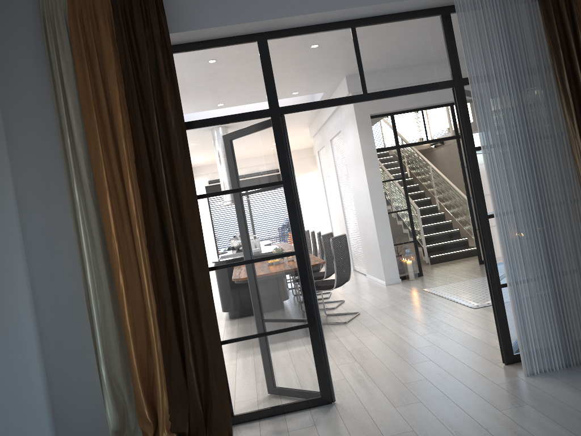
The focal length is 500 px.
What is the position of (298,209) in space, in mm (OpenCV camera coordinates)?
(55, 35, 3591)

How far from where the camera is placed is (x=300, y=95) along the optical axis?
3.64 metres

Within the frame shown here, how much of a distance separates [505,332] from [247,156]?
2294 millimetres

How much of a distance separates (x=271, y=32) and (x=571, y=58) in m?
2.09

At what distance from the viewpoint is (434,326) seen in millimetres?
5080

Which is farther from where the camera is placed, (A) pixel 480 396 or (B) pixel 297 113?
(B) pixel 297 113

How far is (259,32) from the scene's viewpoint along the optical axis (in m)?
3.61

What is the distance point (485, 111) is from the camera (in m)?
3.49

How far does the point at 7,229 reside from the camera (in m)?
3.02

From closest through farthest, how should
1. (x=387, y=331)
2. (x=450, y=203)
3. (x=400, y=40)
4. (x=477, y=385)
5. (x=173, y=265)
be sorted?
(x=173, y=265) < (x=477, y=385) < (x=400, y=40) < (x=387, y=331) < (x=450, y=203)

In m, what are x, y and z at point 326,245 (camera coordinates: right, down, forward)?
(0.50, 0.56, 6.96)

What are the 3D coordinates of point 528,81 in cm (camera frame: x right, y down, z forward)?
(166, -86, 352)

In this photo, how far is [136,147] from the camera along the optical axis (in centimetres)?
323

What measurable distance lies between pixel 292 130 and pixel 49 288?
31.1 ft

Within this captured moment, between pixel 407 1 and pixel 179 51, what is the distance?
5.38 feet

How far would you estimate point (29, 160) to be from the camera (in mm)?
3234

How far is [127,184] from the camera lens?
317cm

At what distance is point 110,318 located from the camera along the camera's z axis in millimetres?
3173

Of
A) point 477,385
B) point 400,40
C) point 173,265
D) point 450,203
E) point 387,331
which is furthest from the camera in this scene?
point 450,203

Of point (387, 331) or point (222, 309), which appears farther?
point (387, 331)

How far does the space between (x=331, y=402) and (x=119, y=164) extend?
219 centimetres

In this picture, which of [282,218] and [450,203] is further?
[450,203]

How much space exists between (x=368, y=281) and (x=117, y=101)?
619cm
